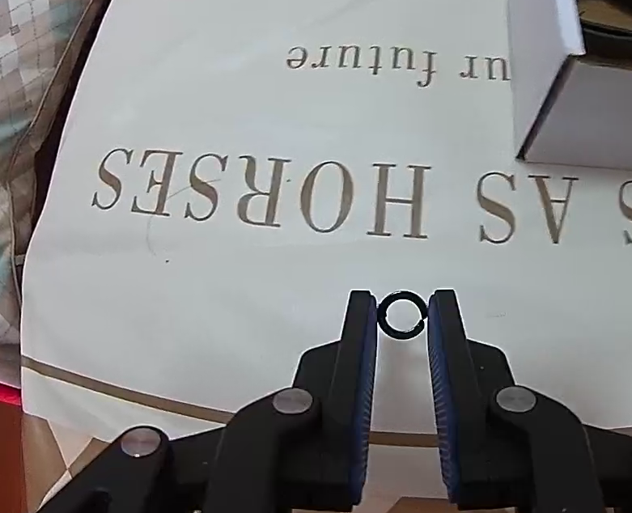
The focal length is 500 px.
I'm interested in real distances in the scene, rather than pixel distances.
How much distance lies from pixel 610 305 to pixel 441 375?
10.5 centimetres

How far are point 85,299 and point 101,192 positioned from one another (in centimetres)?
4.7

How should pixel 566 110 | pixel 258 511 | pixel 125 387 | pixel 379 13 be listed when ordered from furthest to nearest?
pixel 379 13, pixel 125 387, pixel 566 110, pixel 258 511

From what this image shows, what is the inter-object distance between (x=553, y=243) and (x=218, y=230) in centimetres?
12.8

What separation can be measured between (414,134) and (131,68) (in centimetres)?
14.0

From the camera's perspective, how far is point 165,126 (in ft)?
0.68

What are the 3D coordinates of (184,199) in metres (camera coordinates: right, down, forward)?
(-0.054, -0.022, 0.196)

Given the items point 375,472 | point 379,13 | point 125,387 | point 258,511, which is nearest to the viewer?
point 258,511

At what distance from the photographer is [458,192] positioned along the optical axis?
18.0 cm

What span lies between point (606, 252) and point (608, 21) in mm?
116

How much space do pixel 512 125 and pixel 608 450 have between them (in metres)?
0.15

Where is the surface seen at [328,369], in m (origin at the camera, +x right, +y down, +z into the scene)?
(0.002, 0.023, 0.099)

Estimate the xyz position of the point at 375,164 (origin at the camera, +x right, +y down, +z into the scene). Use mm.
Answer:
(23, -35, 188)

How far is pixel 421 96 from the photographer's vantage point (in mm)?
191

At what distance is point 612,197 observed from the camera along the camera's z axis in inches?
6.68

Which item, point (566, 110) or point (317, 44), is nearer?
point (566, 110)

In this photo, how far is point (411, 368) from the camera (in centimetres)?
16.9

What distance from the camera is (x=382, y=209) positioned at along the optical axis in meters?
0.18

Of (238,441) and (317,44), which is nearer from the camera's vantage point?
(238,441)

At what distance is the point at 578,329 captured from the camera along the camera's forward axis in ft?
0.53

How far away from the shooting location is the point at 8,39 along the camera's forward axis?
0.813 feet

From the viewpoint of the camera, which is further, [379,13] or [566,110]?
[379,13]

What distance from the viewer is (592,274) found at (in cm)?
16.5
